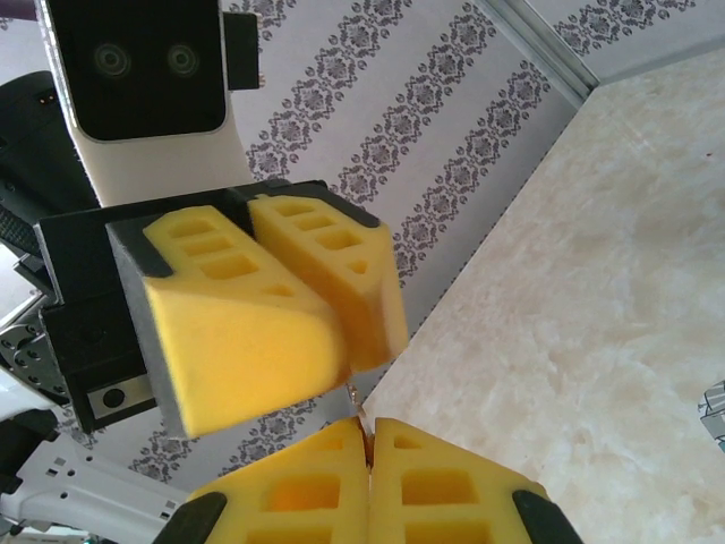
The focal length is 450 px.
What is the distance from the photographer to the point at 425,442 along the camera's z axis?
80mm

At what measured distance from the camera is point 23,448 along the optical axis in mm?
389

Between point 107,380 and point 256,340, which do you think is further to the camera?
point 107,380

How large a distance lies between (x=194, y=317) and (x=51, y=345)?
67 millimetres

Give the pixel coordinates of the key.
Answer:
(352, 397)

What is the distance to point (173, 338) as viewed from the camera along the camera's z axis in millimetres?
83

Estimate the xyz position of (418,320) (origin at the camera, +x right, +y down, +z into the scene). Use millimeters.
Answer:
(98, 76, 787)

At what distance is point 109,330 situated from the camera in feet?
0.421

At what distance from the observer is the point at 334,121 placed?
27.53 inches

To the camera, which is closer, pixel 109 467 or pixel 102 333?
pixel 102 333

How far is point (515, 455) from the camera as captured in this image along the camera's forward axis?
0.400 m

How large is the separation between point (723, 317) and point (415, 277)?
0.485m

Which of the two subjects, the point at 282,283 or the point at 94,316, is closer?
the point at 282,283

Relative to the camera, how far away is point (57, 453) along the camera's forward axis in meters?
0.398

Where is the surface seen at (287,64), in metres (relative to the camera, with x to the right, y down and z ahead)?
(-0.114, -0.322, 0.671)

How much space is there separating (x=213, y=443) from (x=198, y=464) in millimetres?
42

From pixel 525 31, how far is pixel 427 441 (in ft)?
2.616

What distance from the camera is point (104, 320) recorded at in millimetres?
127
